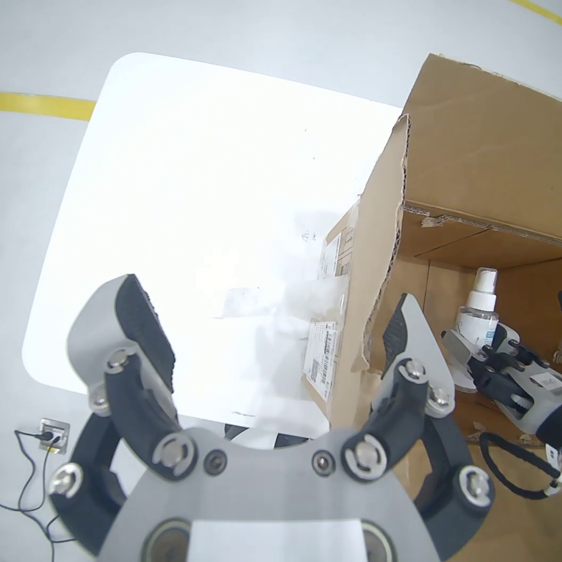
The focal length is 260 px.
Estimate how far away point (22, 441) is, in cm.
88.6
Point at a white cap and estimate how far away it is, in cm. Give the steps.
Position in the image: (483, 299)
Edge pixels: (479, 309), (487, 268)
Size in pixels = √((487 - 479)² + (309 - 268)²) = 42 px
Physical size ≈ 4.7 cm
Depth = focal length × physical size / size in pixels = 260 × 4.7 / 42 = 29.1 cm
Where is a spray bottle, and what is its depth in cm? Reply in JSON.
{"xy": [476, 321], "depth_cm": 27.5}
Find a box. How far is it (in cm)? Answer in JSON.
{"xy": [490, 172], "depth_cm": 22.6}
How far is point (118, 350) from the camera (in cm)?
8.5
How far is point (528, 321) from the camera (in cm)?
34.0
